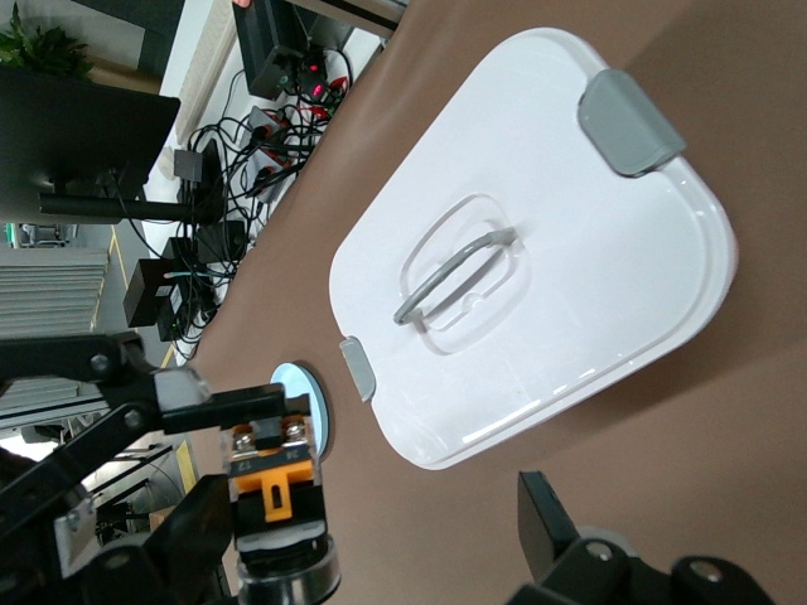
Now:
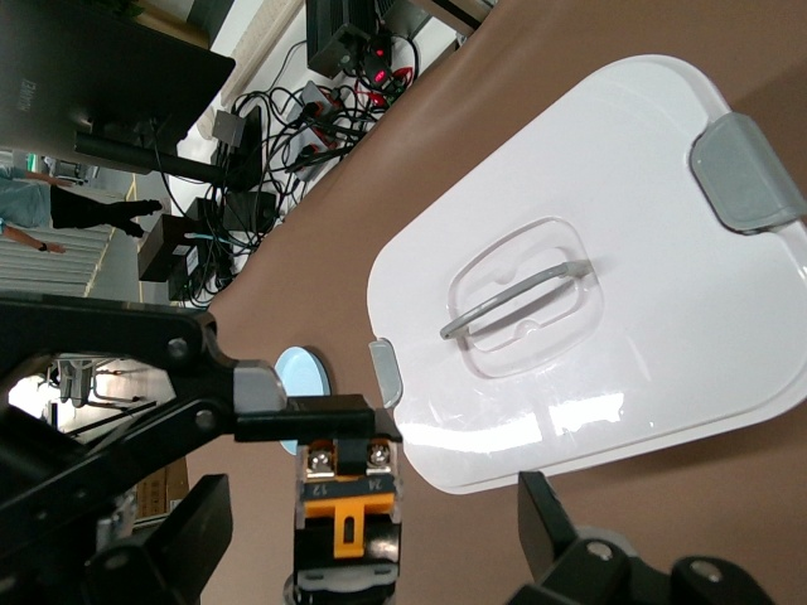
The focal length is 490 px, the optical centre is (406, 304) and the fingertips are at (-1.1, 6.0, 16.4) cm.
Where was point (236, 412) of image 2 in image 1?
[161, 410]
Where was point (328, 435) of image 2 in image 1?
[244, 418]
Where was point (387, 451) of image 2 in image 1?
[302, 425]
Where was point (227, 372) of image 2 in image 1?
[149, 378]
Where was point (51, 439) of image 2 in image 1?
[11, 460]
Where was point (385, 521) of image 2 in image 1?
[308, 485]
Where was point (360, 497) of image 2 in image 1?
[281, 467]
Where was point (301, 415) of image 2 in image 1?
[219, 405]
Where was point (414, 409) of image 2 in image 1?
[388, 397]
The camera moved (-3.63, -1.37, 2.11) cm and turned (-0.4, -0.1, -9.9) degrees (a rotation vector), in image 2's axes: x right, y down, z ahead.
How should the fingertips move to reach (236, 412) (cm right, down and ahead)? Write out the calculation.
Match in image 1: (161, 410)
Lens distortion: small
With the camera's turn undone = (161, 410) rotated by (0.4, 0.1, 9.9) degrees = (148, 363)
Disparity in x = 148 - 236 = -88 px
Pixels from centre = 148 - 406 = -258 px
Depth = (focal length * move right - pixels from centre * move ahead) / disparity = (490 * (-3.63) - (-258) * 2.11) / (-88) = (-1778.7 - (-544.38)) / (-88) = -1234.32 / (-88) = 14.0 cm
Right of the camera = (x - centre x) * depth / focal length = (236 - 406) * 14.0 / 490 = -4.9 cm
Down from the camera = (y - centre y) * depth / focal length = (412 - 304) * 14.0 / 490 = 3.1 cm
Offset = (right, down, depth) - fingertips = (-4.9, 3.1, 14.0) - (-1.1, 6.0, 16.4) = (-3.8, -2.9, -2.4) cm
Would closing now pinch that exact spot? no
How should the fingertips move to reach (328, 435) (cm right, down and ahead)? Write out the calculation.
Match in image 1: (244, 418)
Lens distortion: small
With the camera's turn undone = (244, 418) rotated by (0.4, 0.1, 9.9) degrees = (228, 385)
Disparity in x = 228 - 328 = -100 px
Pixels from centre = 228 - 406 = -178 px
Depth = (focal length * move right - pixels from centre * move ahead) / disparity = (490 * (-3.63) - (-178) * 2.11) / (-100) = (-1778.7 - (-375.58)) / (-100) = -1403.12 / (-100) = 14.0 cm
Right of the camera = (x - centre x) * depth / focal length = (328 - 406) * 14.0 / 490 = -2.2 cm
Down from the camera = (y - centre y) * depth / focal length = (435 - 304) * 14.0 / 490 = 3.7 cm
Offset = (right, down, depth) - fingertips = (-2.2, 3.7, 14.0) - (-1.1, 6.0, 16.4) = (-1.1, -2.3, -2.4) cm
Would closing now pinch that exact spot? no
